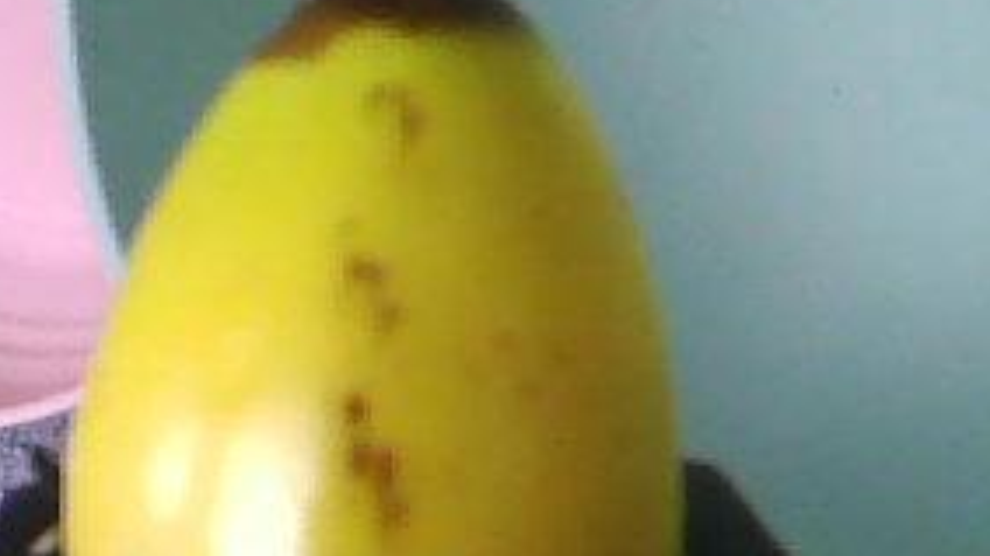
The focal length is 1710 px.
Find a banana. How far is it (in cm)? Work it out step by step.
Position in the image: (372, 484)
Opposite edges: (71, 466), (676, 466)
Size in pixels = 676 - 71 = 605 px
Actual size ≈ 3.5 cm
Distance = focal length * actual size / size in pixels = 1710 * 3.5 / 605 = 9.9 cm
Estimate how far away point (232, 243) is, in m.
0.100
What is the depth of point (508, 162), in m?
0.102
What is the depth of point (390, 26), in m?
0.107
